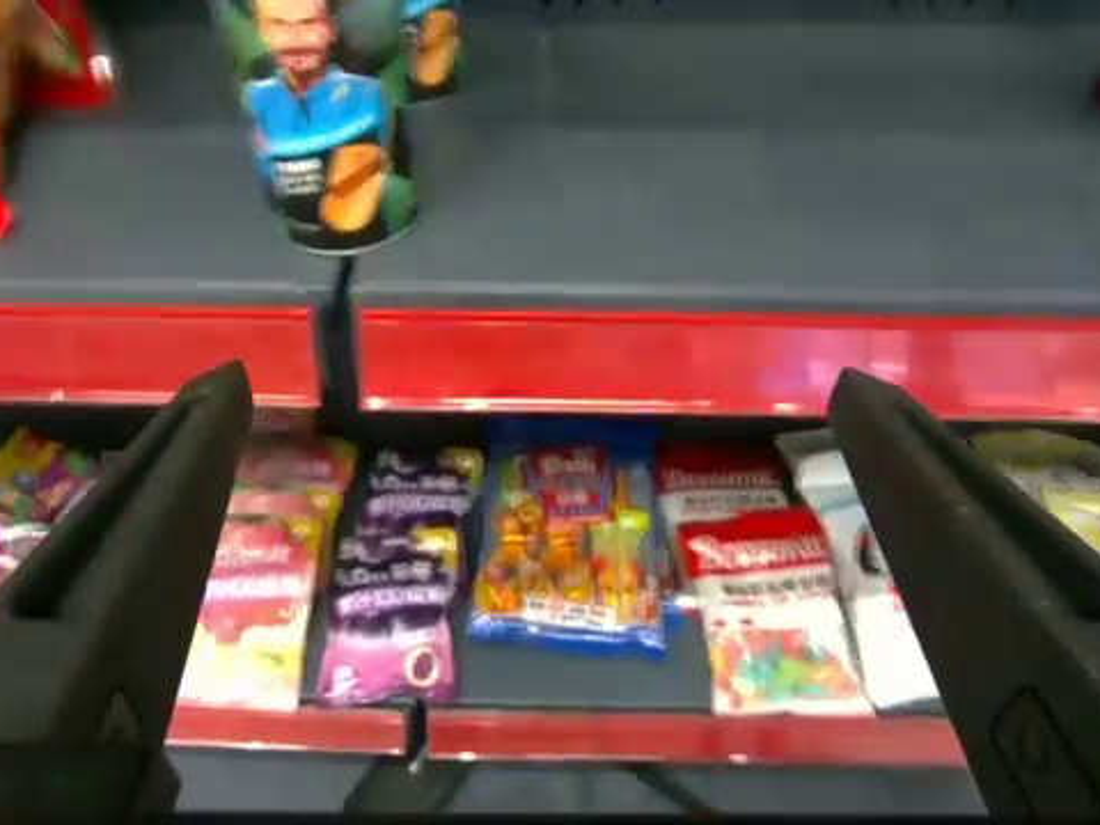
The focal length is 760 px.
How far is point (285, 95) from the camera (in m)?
0.269
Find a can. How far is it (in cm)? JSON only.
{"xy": [315, 46], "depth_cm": 25.6}
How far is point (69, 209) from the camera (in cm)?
34.4
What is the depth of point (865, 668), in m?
0.615
